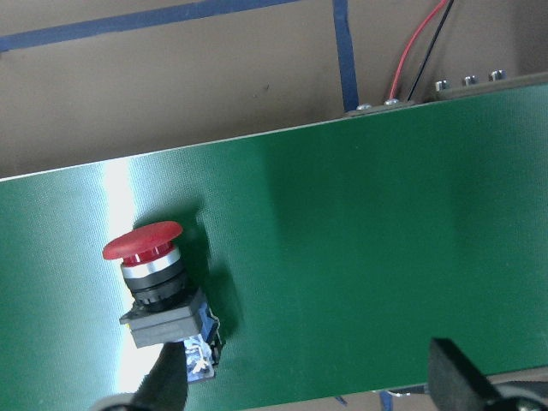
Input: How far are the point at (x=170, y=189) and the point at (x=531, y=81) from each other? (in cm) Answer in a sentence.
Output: A string stretched from the point at (x=170, y=189) to the point at (x=531, y=81) would measure 19.2 centimetres.
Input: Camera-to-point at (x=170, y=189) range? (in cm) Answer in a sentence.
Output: The distance between the lens and the point at (x=170, y=189) is 21.0 centimetres.
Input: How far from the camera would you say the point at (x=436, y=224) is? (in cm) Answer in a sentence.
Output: The point at (x=436, y=224) sits 21.0 centimetres from the camera.
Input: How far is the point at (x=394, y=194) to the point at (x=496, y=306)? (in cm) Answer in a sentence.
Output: A straight line from the point at (x=394, y=194) to the point at (x=496, y=306) would be 8.4 centimetres long.
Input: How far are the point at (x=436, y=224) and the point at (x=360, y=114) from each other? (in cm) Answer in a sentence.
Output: The segment joining the point at (x=436, y=224) and the point at (x=360, y=114) has a length of 7.0 centimetres.
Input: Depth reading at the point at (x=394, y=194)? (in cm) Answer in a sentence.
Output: In camera coordinates, the point at (x=394, y=194) has a depth of 20.8 centimetres.
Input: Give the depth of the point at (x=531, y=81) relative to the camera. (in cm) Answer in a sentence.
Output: Looking through the camera, the point at (x=531, y=81) is about 19.9 centimetres away.
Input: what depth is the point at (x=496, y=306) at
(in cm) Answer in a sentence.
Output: The point at (x=496, y=306) sits 21.5 centimetres from the camera.
